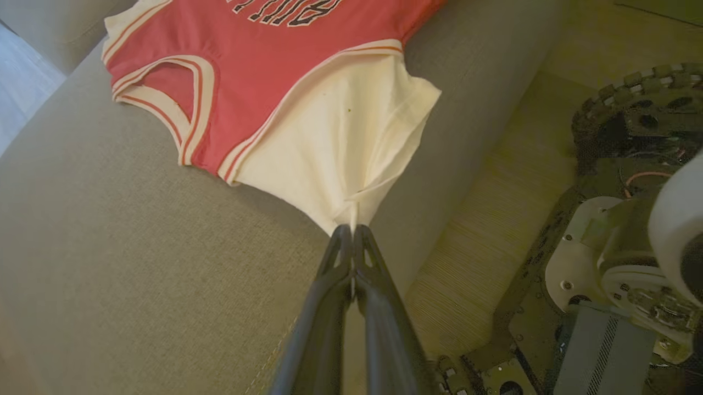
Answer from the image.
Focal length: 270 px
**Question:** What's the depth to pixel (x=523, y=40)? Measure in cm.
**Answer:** Estimated at 27cm.

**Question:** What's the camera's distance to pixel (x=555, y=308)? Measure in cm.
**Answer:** About 32cm from the camera.

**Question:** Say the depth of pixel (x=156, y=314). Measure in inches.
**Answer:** Around 8in.

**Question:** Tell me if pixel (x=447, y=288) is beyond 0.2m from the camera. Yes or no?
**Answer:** Yes

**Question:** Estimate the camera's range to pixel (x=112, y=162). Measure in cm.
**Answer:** The depth is 24cm.

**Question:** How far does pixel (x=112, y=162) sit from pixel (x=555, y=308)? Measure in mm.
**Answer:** That's roughly 504mm.

